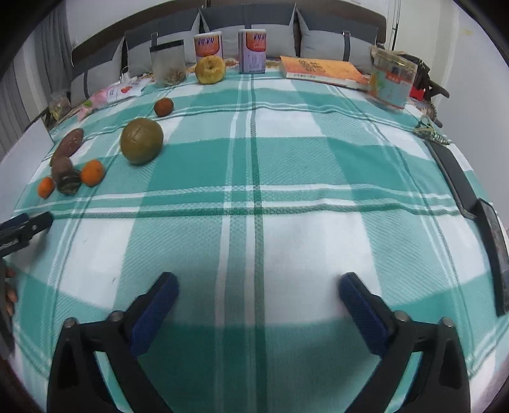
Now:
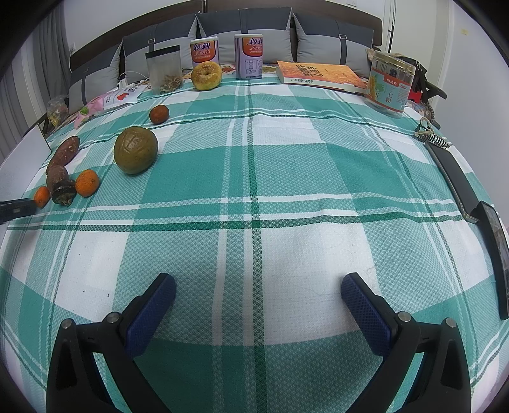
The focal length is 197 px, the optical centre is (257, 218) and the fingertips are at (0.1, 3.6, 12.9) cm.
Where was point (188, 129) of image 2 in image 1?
[193, 121]
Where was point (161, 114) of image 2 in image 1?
[166, 107]
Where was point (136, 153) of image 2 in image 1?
[142, 144]
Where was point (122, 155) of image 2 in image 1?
[129, 145]
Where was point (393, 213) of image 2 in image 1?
[391, 204]
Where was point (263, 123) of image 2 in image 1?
[265, 117]
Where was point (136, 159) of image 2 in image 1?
[143, 149]
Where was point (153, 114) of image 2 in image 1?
[157, 107]
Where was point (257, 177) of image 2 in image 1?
[259, 167]
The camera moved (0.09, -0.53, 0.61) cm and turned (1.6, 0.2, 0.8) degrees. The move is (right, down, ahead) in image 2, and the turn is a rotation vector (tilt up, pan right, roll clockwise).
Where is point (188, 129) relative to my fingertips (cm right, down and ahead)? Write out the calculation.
Match in image 1: (193, 121)
Lens distortion: too large to triangulate
Depth ≈ 22.3 cm
Right of the camera ≈ -8.9 cm
Down from the camera ≈ -11.5 cm
From the fingertips = (right, down, depth) - fingertips = (-8.9, -11.5, 22.3) - (0.1, 3.6, 12.9) = (-9.0, -15.1, 9.4) cm
Is that point where the fingertips would close? no
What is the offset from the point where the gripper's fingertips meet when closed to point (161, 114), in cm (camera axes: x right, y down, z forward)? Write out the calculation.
Match in image 1: (166, 107)
Lens distortion: too large to triangulate
Depth ≈ 23.4 cm
Right of the camera ≈ -14.1 cm
Down from the camera ≈ -15.3 cm
From the fingertips = (right, down, depth) - fingertips = (-14.1, -15.3, 23.4) - (0.1, 3.6, 12.9) = (-14.2, -18.9, 10.5) cm
Is that point where the fingertips would close? no
